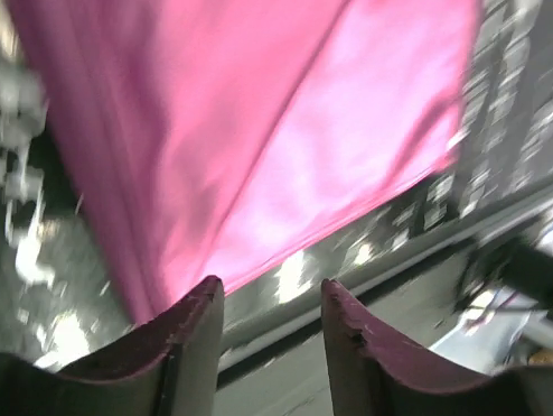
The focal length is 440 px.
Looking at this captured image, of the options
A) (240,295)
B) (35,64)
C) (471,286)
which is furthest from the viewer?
(471,286)

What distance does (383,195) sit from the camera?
278 millimetres

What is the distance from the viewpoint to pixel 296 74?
0.637ft

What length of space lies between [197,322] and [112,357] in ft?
0.098

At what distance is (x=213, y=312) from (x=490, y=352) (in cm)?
70.7

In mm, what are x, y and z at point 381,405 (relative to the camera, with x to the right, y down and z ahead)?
(18, 35, 75)

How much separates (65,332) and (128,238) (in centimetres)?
4.7

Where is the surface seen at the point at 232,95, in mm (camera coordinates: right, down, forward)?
(-18, -44, 176)

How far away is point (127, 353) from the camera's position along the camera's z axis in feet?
0.258

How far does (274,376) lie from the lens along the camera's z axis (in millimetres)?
284

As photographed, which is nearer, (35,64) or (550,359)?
(35,64)

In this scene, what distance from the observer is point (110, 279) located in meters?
0.176

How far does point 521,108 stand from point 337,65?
25.6 centimetres

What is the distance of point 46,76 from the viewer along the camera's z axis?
0.130 meters

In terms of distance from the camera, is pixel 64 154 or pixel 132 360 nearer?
pixel 132 360

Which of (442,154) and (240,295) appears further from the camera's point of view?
(442,154)

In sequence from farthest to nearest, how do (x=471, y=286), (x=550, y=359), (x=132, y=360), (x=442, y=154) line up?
1. (x=550, y=359)
2. (x=471, y=286)
3. (x=442, y=154)
4. (x=132, y=360)

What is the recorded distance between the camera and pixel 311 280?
27.3 cm

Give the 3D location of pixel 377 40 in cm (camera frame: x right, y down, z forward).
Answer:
(5.1, -8.3, 22.2)

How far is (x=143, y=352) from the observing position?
0.080m

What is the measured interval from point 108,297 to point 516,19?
32.5 cm

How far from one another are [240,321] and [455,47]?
0.211 m

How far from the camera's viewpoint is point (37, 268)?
0.506 feet
